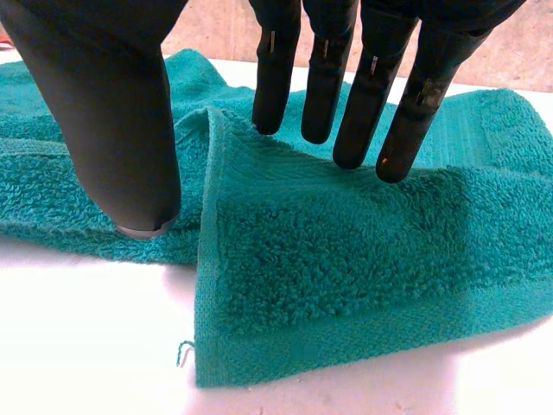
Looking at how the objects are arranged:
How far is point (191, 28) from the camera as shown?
649mm

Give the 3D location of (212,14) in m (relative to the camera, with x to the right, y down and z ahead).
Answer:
(-0.113, -0.353, 0.626)

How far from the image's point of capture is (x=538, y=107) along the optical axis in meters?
0.446

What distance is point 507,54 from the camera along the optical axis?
0.536 meters

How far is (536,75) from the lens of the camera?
1.771 ft

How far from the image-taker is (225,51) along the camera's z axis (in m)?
0.653

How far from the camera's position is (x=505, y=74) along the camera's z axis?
55.0cm

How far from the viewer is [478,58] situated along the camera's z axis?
0.549 m

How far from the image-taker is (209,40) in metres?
0.650

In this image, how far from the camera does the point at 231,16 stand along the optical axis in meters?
0.620
